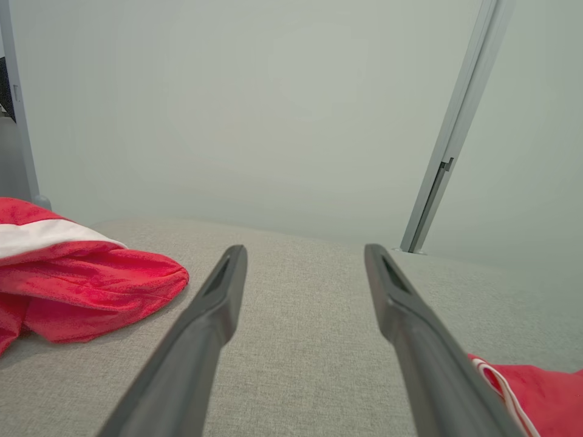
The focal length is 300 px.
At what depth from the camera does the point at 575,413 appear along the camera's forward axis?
0.19 m

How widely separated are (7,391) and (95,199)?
2.206 feet

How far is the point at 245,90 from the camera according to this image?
2.197ft

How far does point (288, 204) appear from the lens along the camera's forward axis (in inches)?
30.26

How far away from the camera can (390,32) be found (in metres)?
0.61

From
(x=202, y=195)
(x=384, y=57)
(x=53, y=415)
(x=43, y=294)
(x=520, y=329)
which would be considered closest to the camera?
(x=53, y=415)

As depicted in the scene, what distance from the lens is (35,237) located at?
227 mm

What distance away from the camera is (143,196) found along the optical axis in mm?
779

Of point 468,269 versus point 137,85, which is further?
point 137,85

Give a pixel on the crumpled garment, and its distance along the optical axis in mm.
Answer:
(33, 280), 221 mm

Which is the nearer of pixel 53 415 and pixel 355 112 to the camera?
pixel 53 415

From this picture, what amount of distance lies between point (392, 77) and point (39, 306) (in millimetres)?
691

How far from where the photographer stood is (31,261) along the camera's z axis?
0.23 m

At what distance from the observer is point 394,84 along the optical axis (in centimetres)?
64.6

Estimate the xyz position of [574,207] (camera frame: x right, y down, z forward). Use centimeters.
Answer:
(75.0, -3.2, 72.4)

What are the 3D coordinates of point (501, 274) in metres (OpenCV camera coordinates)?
(0.350, 0.093, 0.468)

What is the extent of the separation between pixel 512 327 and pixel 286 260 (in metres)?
0.29

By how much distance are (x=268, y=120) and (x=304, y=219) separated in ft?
0.84
